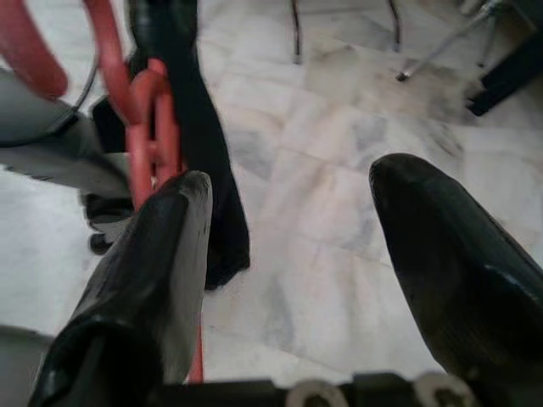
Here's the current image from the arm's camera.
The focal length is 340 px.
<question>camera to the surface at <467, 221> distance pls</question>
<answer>The surface at <467, 221> sits about 2.5 inches away.</answer>
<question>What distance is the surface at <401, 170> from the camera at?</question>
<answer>About 3.3 inches from the camera.</answer>
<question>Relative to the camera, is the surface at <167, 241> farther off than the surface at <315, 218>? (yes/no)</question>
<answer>No.</answer>
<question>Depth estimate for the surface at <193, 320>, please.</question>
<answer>3.0 inches from the camera.</answer>
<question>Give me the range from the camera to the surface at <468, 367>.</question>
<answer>Close to 2.6 inches.</answer>
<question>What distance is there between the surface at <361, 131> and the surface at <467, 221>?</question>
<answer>About 47.2 inches, straight-line.</answer>
